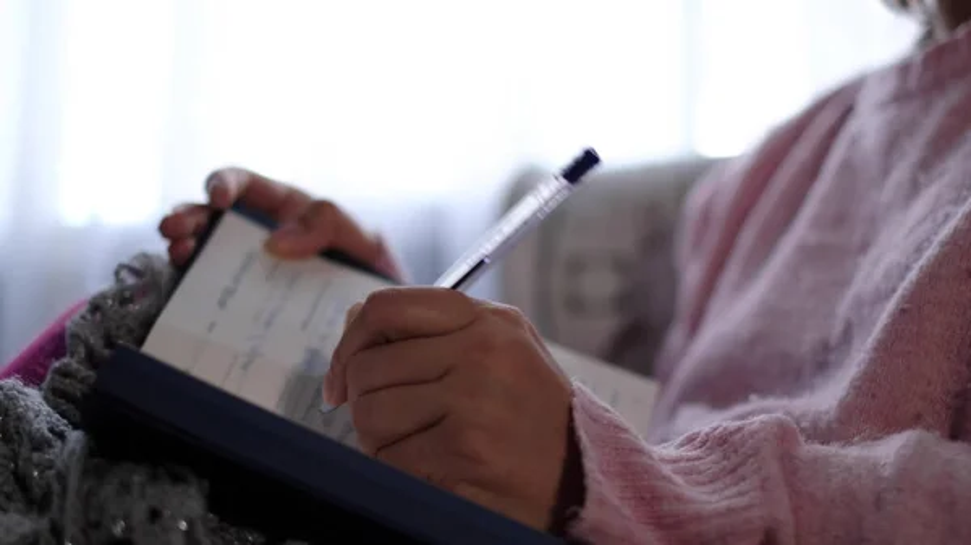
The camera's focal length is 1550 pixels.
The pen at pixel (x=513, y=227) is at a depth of 54.7 cm.
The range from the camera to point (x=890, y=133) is 62.2 cm.
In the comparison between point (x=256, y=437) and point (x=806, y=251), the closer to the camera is point (x=256, y=437).
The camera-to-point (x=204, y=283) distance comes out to 55.3 cm.
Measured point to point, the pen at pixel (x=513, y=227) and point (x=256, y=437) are 17.4 cm apart.
